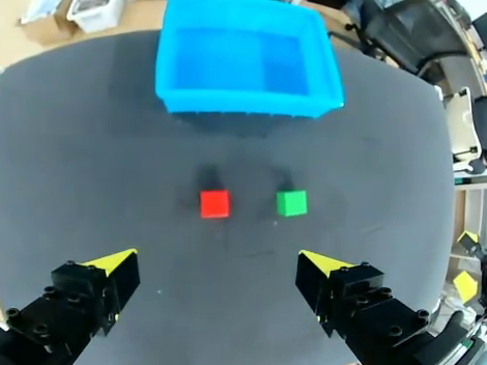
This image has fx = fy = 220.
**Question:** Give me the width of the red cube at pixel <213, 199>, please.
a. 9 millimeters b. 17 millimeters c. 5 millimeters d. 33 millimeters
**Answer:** d. 33 millimeters

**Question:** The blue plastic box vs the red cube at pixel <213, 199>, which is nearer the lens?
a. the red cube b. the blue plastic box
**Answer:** a. the red cube

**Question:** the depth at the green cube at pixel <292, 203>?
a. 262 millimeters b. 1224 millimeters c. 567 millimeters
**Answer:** a. 262 millimeters

